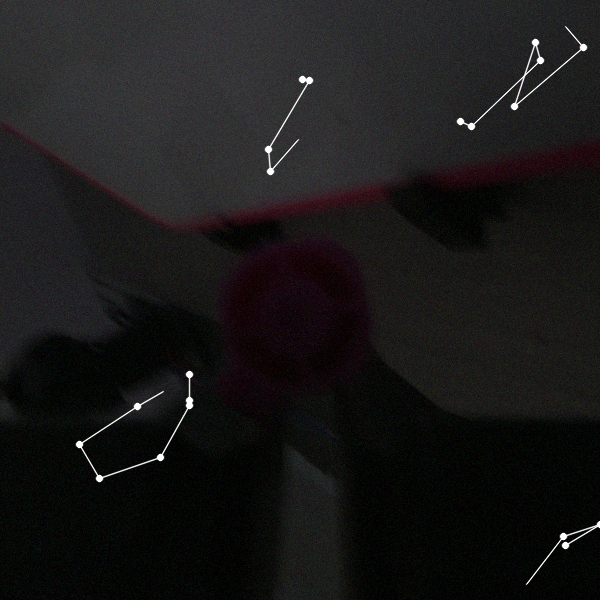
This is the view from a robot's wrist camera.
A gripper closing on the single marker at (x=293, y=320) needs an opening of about 1.8 cm.
